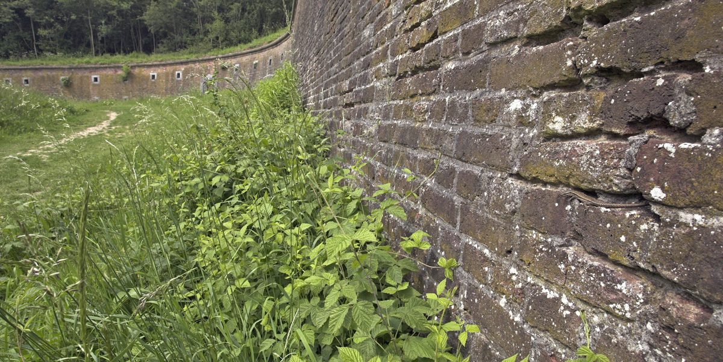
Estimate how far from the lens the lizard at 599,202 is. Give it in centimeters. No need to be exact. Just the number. 54
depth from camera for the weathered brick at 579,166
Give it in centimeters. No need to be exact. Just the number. 57
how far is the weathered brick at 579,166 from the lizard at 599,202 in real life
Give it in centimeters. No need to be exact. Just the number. 6
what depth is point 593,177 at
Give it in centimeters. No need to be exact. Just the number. 55
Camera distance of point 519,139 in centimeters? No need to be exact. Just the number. 68
